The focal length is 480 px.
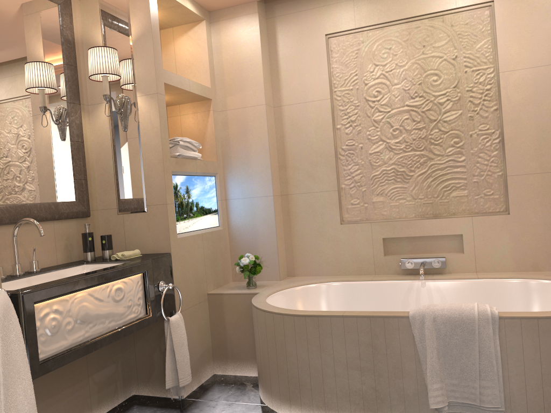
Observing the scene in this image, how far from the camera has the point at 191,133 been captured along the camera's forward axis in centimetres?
345

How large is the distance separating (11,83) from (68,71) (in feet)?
1.32

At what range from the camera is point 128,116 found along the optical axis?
2.81 metres

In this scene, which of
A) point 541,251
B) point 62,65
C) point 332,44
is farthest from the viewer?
point 332,44

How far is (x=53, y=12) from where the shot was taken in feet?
8.78

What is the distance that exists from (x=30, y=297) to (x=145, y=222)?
42.4 inches

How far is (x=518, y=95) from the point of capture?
2.91m

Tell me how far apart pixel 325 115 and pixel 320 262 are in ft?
3.40

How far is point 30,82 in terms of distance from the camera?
2490 mm

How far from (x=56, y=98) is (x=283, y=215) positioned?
166cm

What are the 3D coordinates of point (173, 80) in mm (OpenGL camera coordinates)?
(-623, 771, -2916)

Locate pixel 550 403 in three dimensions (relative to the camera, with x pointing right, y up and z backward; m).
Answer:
(1.15, -0.82, -1.99)

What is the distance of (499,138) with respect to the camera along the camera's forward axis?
299 centimetres

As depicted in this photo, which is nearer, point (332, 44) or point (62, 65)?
point (62, 65)

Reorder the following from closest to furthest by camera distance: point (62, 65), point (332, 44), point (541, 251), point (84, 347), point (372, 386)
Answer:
1. point (84, 347)
2. point (372, 386)
3. point (62, 65)
4. point (541, 251)
5. point (332, 44)

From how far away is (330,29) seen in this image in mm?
3294

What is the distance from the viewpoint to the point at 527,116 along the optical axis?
2.90m

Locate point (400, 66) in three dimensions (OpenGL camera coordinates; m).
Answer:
(0.83, 0.93, -3.17)

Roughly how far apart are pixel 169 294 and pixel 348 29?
6.92 feet

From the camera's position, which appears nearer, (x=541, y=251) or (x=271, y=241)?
(x=541, y=251)

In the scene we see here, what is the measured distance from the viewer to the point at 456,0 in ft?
9.88

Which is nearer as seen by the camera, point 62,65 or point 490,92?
point 62,65

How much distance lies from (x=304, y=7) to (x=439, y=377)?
2.55 meters
